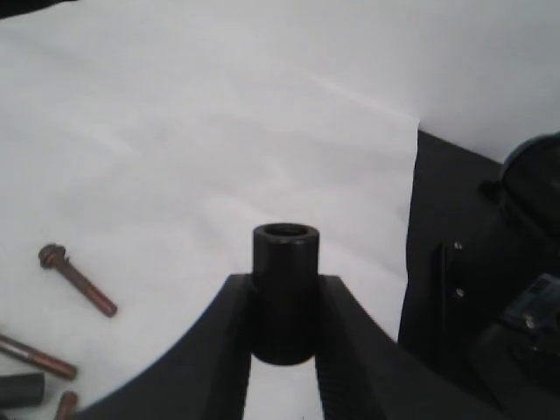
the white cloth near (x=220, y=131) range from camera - 484 mm.
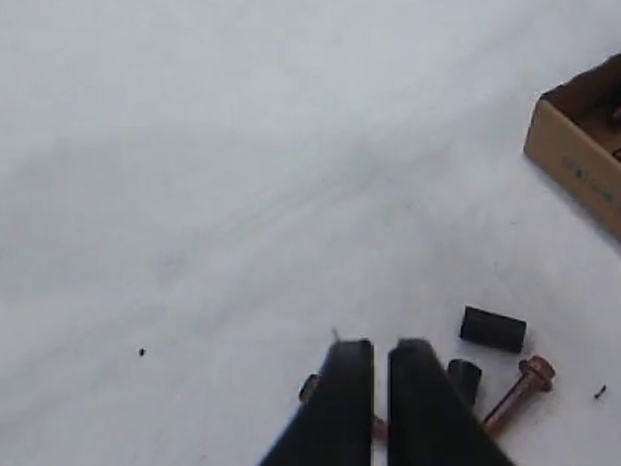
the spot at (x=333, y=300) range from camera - 417 mm.
